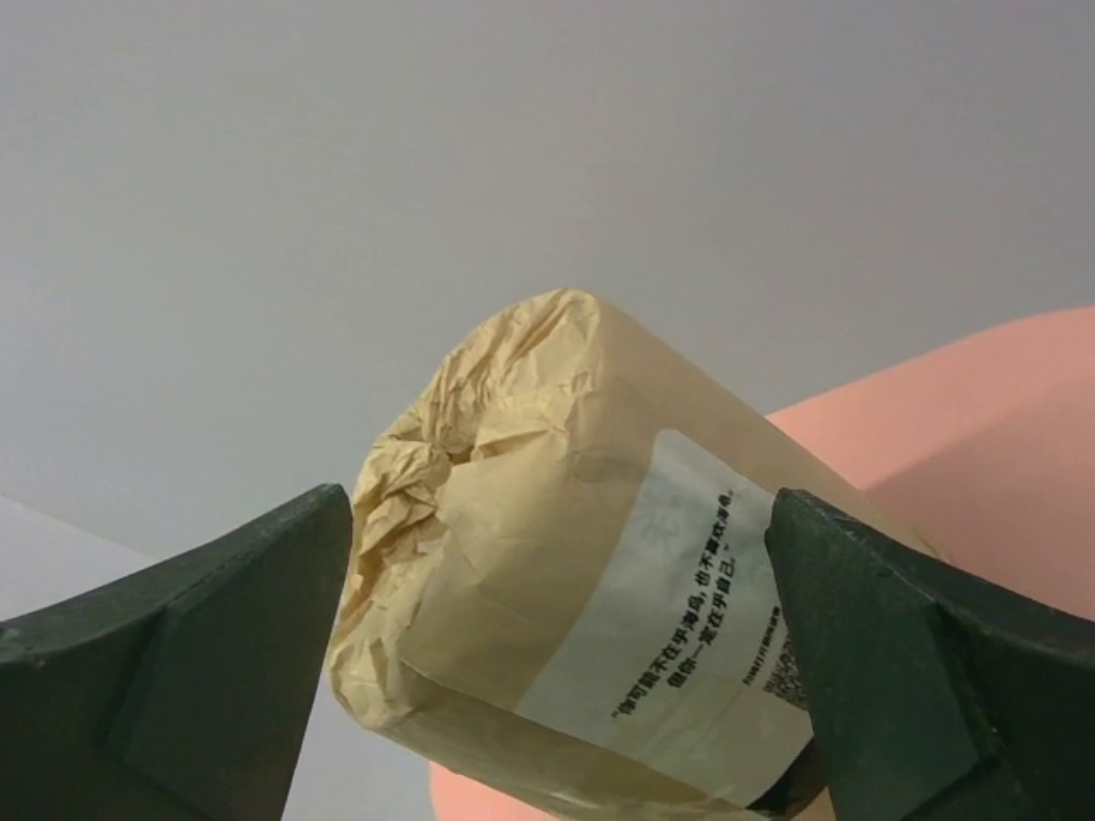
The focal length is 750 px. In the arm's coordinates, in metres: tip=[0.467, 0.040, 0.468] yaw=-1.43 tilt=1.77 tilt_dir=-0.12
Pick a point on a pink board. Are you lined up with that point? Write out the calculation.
Pink board: at (1080, 443)
Spot straight below the gripper: (582, 514)
Error right in the picture ≈ 0.072 m
Error up in the picture ≈ 0.029 m
Picture right, in the arm's axes = (cos(yaw), sin(yaw)) = (cos(-1.43), sin(-1.43)) = (0.140, -0.990)
Picture up, in the arm's axes = (-sin(yaw), cos(yaw)) = (0.990, 0.140)
Move = error right · picture right + error up · picture up = 0.072 · (0.140, -0.990) + 0.029 · (0.990, 0.140) = (0.039, -0.067) m
New position = tip + move = (0.467, 0.040) + (0.039, -0.067) = (0.506, -0.027) m
Length of the move = √(0.039² + (-0.067)²) = 0.078 m
Lined up (within 0.02 m)? 0.078 ≥ 0.02, so no
